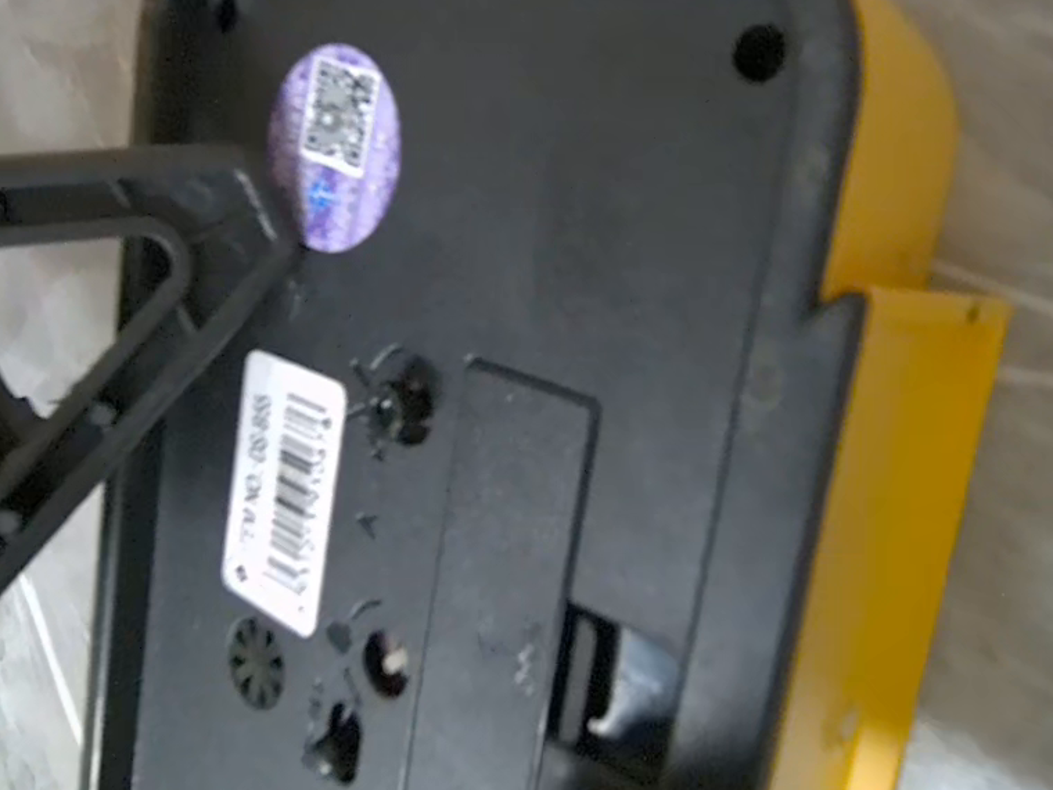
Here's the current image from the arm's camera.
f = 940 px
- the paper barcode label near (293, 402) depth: 12.0 cm.
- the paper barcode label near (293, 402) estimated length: 3.2 cm.
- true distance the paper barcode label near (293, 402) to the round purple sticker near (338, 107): 3.5 cm.
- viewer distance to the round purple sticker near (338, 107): 11.3 cm.
